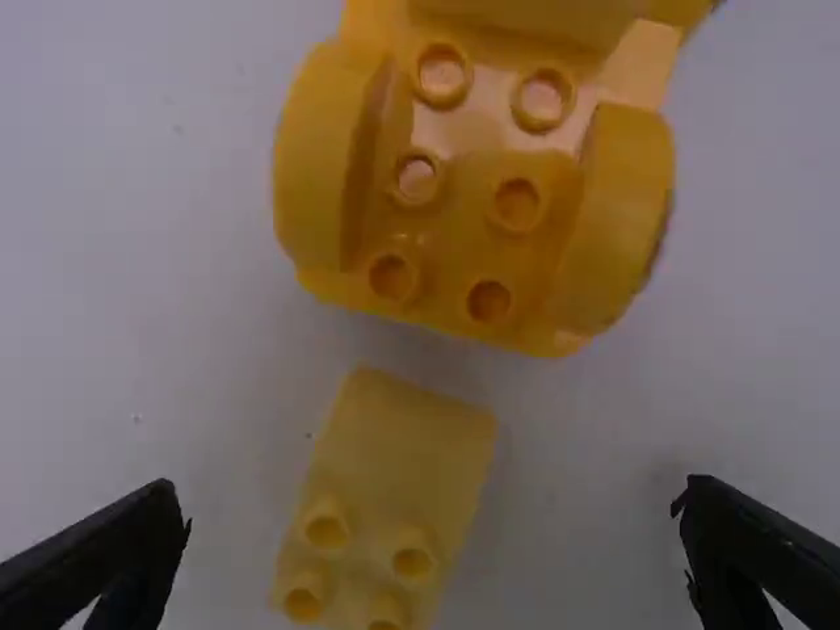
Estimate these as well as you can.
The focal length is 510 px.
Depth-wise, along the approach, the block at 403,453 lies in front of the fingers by 8 millimeters.
